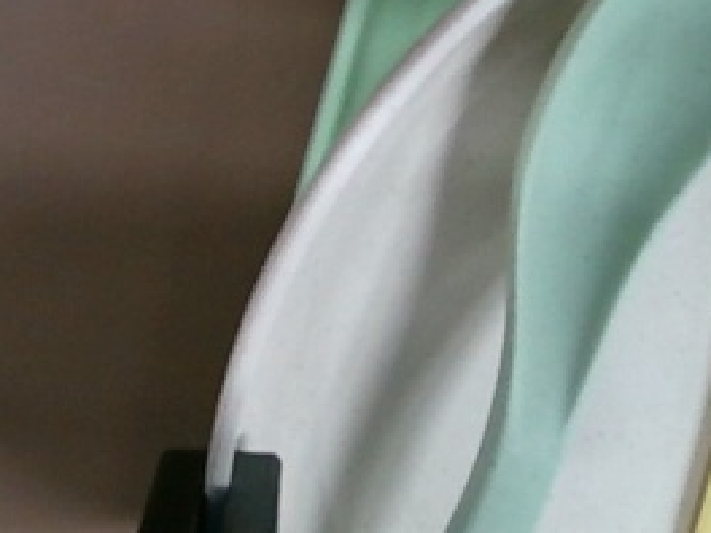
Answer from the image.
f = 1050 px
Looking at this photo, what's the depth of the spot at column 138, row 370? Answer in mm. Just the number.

272

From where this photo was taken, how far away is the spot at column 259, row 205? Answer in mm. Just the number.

264

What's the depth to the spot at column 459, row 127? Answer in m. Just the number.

0.159

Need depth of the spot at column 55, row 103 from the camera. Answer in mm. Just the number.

237

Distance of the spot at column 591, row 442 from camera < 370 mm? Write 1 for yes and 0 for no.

1

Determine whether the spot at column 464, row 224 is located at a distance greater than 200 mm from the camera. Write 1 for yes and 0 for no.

0

